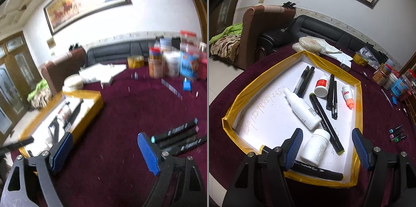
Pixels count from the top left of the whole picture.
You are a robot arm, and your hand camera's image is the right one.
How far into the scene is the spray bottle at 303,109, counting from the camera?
approx. 173 mm
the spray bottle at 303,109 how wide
approx. 30 mm
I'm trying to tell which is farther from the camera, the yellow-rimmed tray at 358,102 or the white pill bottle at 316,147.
the yellow-rimmed tray
